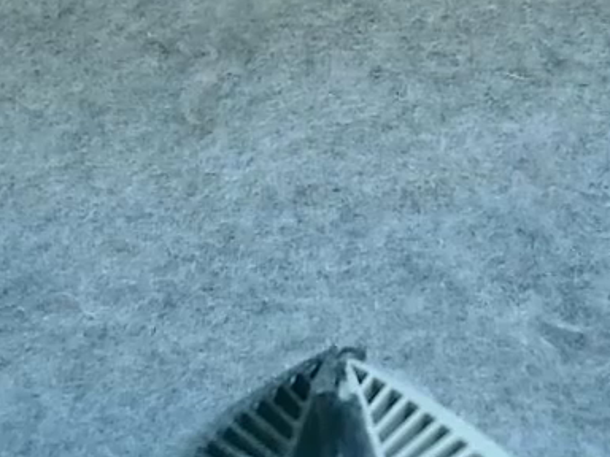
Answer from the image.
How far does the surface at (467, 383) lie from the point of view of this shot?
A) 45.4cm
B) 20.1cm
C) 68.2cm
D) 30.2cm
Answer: B
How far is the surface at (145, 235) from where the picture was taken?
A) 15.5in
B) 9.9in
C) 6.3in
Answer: B
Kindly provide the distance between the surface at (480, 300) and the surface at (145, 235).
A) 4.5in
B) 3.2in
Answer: A
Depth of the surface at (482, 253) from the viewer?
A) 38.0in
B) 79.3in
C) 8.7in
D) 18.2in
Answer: C
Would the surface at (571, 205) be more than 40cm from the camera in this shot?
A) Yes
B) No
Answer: B
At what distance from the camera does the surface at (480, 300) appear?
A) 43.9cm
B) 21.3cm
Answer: B
